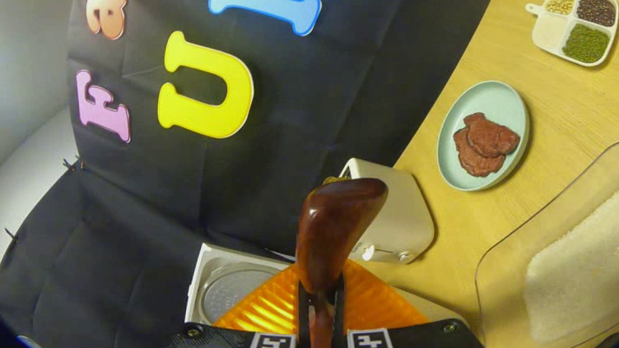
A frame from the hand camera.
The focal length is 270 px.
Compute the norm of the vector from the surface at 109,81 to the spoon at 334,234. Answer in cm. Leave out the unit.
103
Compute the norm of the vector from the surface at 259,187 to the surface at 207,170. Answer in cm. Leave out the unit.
20
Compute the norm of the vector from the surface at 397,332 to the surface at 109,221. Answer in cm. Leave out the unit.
168
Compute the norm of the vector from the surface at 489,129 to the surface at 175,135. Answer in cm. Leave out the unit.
87
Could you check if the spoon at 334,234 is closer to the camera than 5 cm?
Nope.
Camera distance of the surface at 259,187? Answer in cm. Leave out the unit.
89
